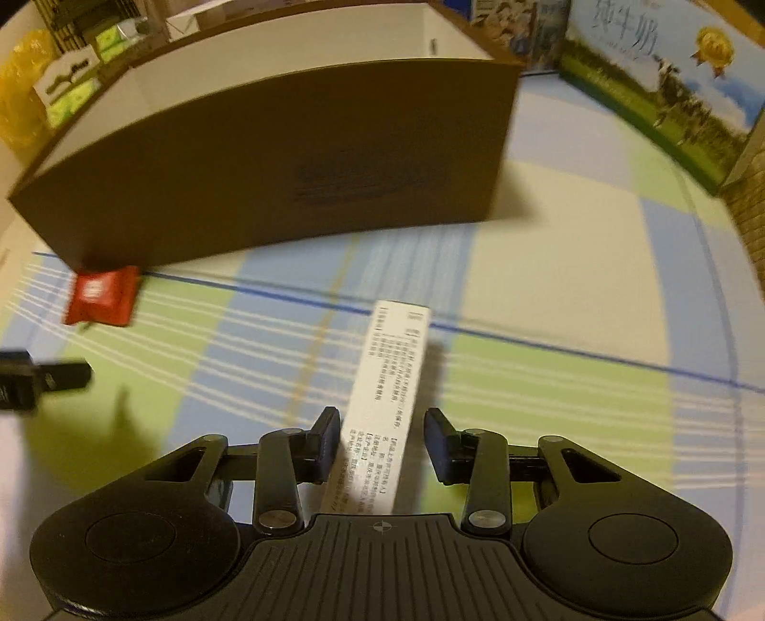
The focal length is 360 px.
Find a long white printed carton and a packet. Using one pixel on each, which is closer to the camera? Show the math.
Long white printed carton: pixel (387, 406), depth ≈ 12.3 cm
Packet: pixel (103, 296), depth ≈ 20.7 cm
Depths: 12.3 < 20.7
Closer to the camera: long white printed carton
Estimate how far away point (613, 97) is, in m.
0.307
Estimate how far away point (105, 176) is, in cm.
15.0
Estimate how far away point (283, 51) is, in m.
0.287
